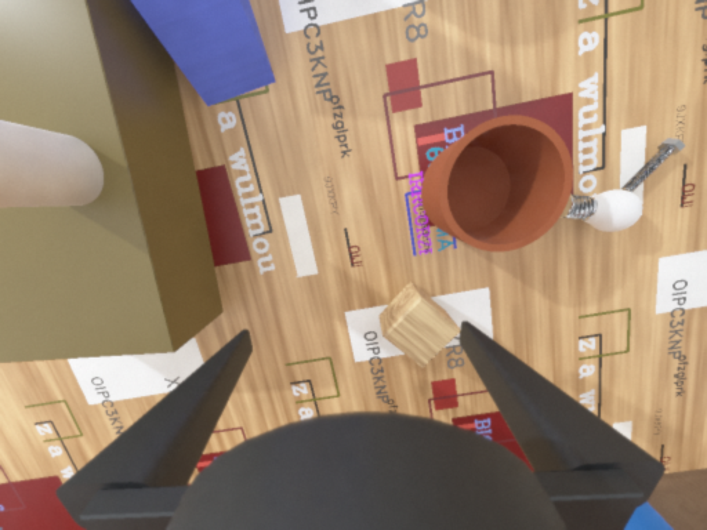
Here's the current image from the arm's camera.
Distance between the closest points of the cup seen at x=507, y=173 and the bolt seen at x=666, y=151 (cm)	6 centimetres
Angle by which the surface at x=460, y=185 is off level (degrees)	0°
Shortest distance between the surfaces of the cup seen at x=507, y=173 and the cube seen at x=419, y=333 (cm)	4 centimetres
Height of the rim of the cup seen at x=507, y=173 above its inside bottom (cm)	4 centimetres
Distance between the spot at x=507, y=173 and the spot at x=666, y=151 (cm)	9 centimetres
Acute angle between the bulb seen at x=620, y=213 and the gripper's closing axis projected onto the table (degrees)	8°
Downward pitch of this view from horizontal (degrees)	77°
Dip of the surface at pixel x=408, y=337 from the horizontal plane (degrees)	0°
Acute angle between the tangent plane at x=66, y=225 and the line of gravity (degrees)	90°
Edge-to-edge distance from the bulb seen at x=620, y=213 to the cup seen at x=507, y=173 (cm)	2 centimetres
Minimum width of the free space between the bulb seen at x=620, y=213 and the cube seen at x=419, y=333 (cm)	9 centimetres
